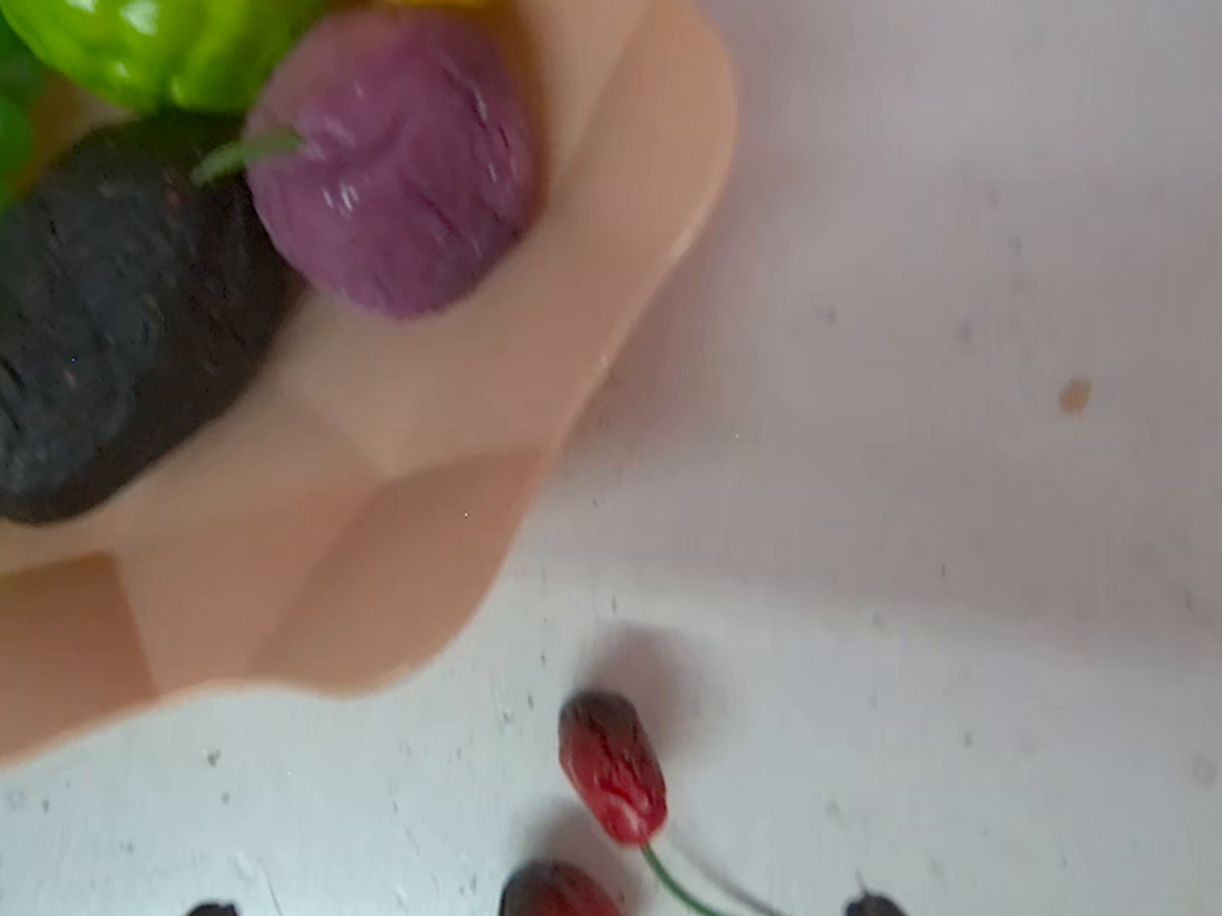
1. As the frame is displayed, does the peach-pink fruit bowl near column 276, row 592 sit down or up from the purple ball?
Down
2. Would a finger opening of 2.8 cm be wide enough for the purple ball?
No
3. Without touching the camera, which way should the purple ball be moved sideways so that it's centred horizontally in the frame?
Right
